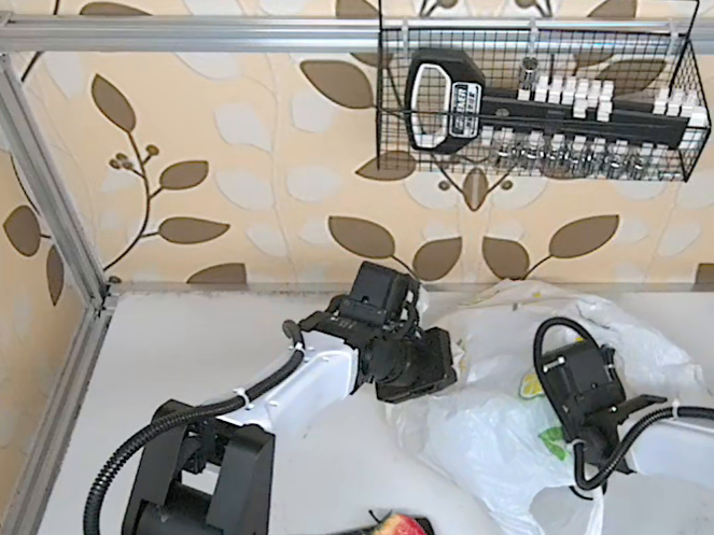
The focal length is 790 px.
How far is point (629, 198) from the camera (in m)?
1.145
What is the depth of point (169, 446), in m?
0.581
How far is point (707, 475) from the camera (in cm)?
65.4
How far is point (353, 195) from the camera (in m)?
1.136
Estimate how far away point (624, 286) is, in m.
1.250
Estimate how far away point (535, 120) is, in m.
0.863
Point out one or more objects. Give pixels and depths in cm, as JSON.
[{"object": "back wire basket", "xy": [455, 102], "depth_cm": 85.6}]
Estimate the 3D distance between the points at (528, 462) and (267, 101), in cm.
56.7
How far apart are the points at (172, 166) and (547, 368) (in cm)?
61.3
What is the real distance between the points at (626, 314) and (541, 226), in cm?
24.8
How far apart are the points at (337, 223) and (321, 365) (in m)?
0.528
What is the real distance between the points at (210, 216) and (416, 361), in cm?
46.5
